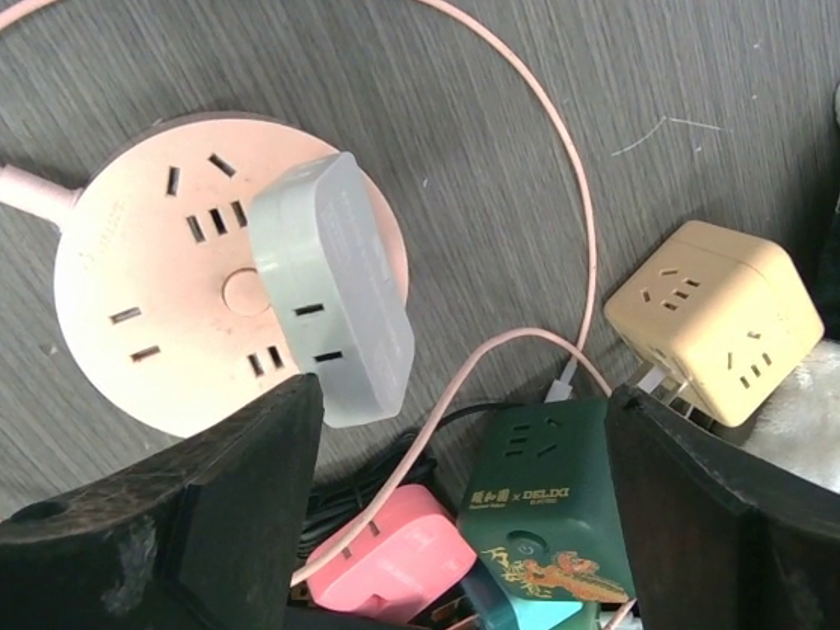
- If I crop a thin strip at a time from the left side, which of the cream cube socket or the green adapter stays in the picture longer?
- the cream cube socket
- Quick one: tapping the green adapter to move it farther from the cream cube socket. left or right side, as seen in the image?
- right
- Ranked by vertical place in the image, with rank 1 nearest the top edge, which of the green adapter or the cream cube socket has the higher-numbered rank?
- the green adapter
